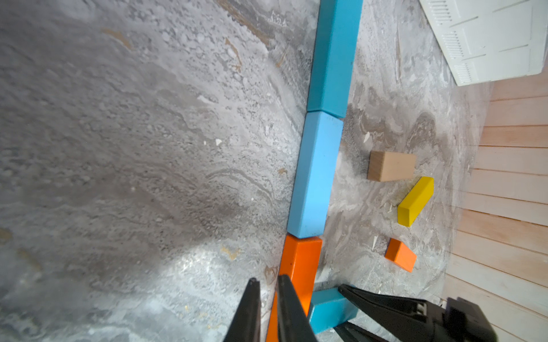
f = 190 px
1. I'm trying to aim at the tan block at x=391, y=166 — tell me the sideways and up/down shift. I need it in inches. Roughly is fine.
right 5 and up 0
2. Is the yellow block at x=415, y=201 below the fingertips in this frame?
no
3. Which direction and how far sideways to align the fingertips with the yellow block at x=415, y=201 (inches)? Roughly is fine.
right 8
